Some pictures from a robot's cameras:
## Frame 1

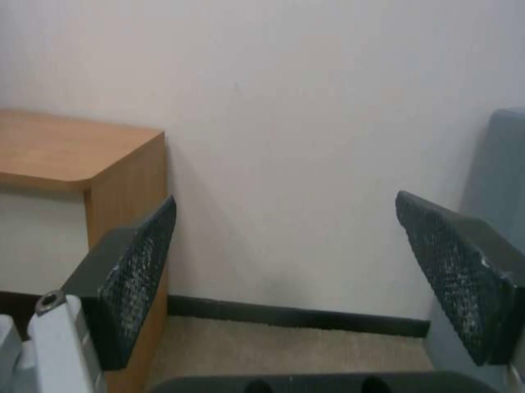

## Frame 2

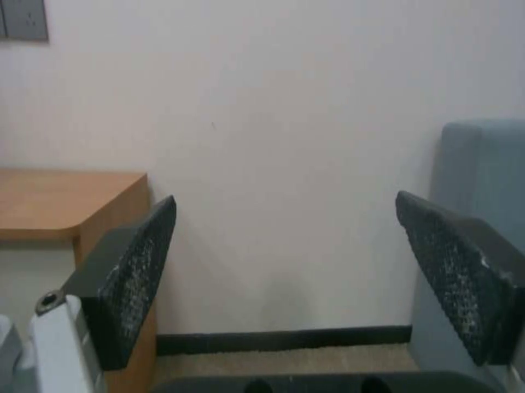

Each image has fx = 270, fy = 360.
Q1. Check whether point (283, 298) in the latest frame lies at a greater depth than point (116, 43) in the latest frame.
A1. Yes

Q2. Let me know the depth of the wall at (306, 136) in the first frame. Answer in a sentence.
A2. I'd estimate 71.0 centimeters.

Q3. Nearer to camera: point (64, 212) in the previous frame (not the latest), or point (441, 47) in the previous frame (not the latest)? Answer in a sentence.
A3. Point (64, 212) in the previous frame (not the latest) is closer.

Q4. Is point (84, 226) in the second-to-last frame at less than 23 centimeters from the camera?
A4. No

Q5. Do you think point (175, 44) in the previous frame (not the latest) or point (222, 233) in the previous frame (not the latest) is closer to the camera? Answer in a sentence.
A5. It looks like point (175, 44) in the previous frame (not the latest) is nearer.

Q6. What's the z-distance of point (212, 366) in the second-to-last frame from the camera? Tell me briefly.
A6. 72.4 centimeters or so.

